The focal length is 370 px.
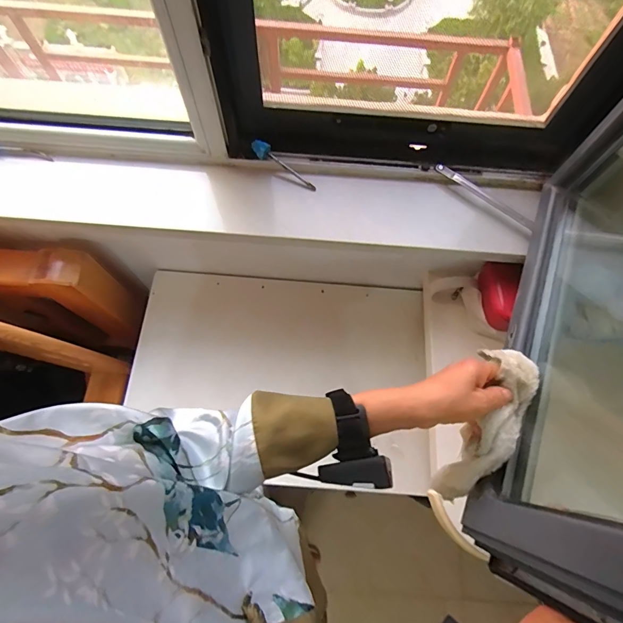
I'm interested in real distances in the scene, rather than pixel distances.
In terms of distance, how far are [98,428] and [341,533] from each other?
4.071ft

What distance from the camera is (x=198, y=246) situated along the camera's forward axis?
65.9cm

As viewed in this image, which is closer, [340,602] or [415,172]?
[415,172]

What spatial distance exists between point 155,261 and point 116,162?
0.182 metres

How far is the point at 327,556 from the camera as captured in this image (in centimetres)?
127.5

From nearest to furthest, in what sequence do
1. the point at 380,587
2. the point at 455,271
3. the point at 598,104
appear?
the point at 598,104, the point at 455,271, the point at 380,587

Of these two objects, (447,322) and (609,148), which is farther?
(447,322)

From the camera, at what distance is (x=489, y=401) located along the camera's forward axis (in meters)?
0.374

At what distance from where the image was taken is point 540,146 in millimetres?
606

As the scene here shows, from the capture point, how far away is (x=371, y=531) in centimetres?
128.6

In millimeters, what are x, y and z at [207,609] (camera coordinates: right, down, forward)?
(-75, 216, 271)

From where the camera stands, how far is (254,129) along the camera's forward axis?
1.959ft

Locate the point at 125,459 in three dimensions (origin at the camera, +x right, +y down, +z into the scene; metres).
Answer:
(-0.136, 0.108, 0.271)

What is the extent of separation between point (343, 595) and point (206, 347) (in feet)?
3.370

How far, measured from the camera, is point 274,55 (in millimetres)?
1195

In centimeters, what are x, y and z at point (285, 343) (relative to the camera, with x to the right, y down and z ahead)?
(-5.5, 6.8, 79.6)

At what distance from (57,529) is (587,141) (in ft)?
2.207

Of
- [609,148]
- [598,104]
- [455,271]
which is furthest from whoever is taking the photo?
[455,271]

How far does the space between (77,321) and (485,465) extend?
95.8 cm

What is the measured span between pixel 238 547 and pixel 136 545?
10.4cm

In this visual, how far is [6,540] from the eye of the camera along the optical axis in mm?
178

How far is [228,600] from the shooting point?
29.6cm

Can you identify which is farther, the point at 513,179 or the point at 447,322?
the point at 447,322
